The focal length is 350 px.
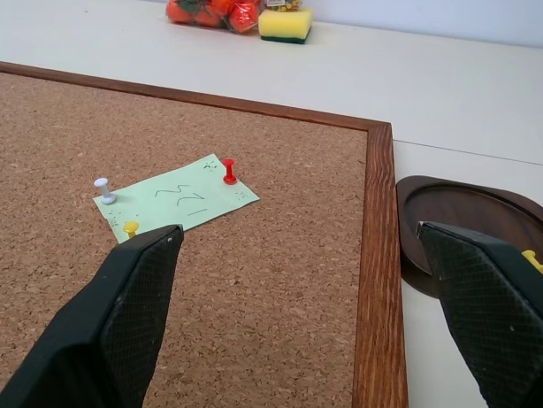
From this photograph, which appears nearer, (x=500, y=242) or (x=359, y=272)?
(x=500, y=242)

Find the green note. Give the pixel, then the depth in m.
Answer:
(176, 197), 0.190 m

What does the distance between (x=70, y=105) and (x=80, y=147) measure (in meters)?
0.07

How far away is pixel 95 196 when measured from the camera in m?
0.19

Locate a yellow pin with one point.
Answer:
(536,263)

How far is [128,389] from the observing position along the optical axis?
0.07 m

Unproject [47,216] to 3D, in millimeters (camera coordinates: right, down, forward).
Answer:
(-113, 6, 172)

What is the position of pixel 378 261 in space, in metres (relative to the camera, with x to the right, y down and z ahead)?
(0.048, 0.026, 0.159)

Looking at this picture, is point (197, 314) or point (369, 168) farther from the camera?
point (369, 168)

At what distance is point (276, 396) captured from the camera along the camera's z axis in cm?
11.4

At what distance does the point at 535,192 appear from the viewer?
0.25 meters

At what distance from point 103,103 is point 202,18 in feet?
0.97

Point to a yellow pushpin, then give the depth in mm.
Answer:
(129, 228), 160 mm

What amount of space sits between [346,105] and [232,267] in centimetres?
22.9

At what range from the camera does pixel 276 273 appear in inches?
6.00

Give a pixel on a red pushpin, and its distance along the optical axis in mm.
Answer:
(228, 173), 199 mm

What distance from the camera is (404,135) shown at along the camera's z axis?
29.2 centimetres

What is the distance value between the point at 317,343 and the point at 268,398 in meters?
0.03

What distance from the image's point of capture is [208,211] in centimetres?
18.2

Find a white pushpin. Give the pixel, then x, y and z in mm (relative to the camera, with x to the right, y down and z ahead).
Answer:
(103, 188), at (-86, -8, 177)

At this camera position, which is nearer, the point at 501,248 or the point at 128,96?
the point at 501,248

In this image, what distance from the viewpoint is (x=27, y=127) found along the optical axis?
23.7 centimetres
